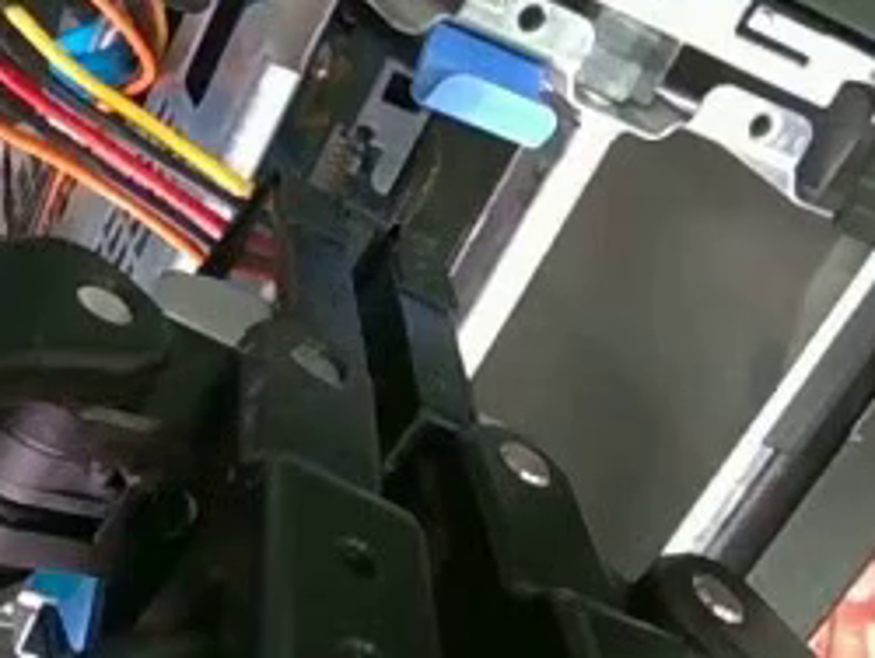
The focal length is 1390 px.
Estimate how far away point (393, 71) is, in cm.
16.8
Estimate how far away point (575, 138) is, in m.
0.175
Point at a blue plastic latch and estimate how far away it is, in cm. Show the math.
Location: (474, 82)
Endpoints: (422, 60), (556, 112)
Apparent size = √((556 − 422)² + (112 − 60)²) = 144 px
Actual size ≈ 1.7 cm
Distance from the camera = focal length × actual size / apparent size = 1390 × 1.7 / 144 = 16.4 cm
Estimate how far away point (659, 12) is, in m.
0.153
